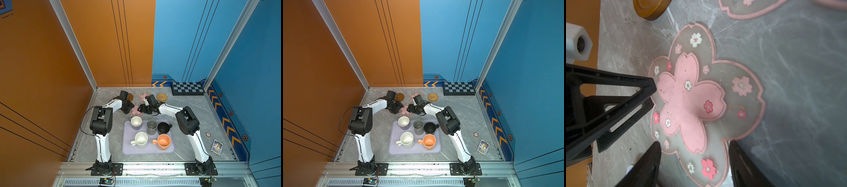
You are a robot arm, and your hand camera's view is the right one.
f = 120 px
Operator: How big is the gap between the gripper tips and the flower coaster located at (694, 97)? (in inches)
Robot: Around 1.7 inches
